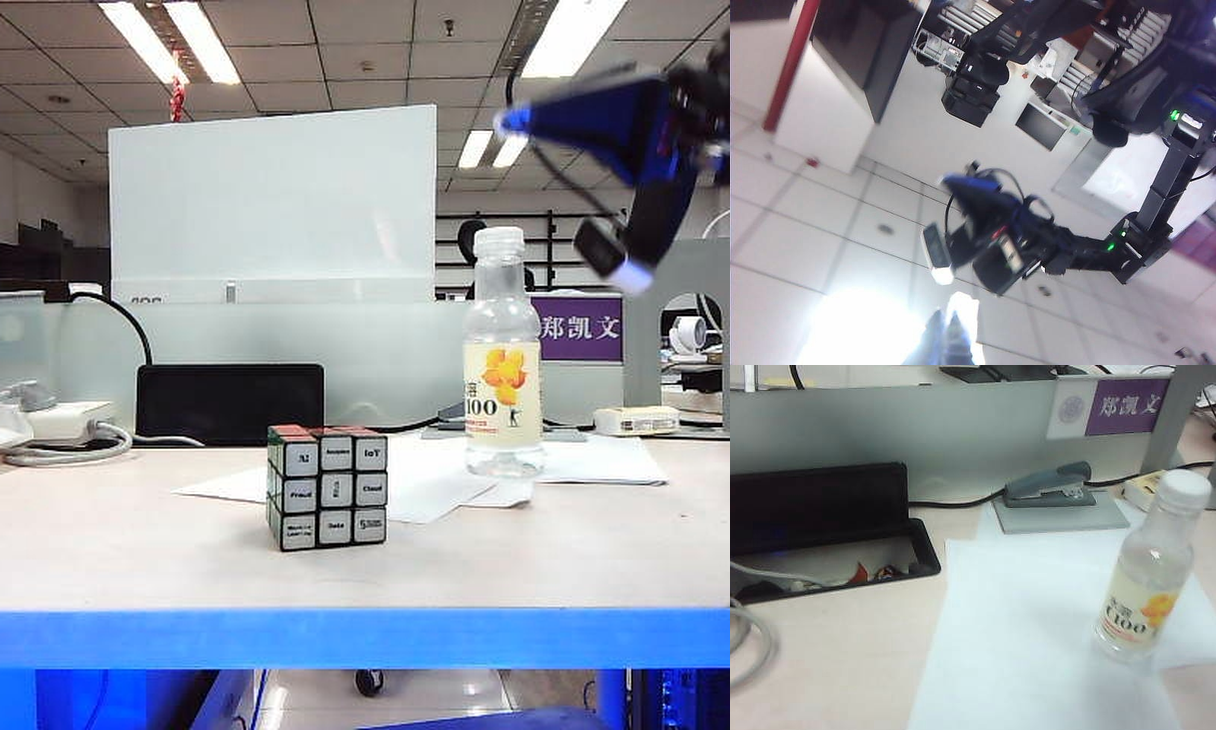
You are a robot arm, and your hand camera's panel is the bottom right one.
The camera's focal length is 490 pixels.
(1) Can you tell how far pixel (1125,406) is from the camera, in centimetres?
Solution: 68.8 centimeters
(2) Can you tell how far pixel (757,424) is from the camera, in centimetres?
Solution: 57.4 centimeters
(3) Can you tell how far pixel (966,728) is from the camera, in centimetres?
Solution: 43.4 centimeters
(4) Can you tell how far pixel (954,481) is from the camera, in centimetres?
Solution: 70.1 centimeters
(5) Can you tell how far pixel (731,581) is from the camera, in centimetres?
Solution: 55.5 centimeters
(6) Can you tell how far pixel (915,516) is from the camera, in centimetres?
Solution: 67.5 centimeters
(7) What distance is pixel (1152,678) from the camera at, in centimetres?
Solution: 48.9 centimeters
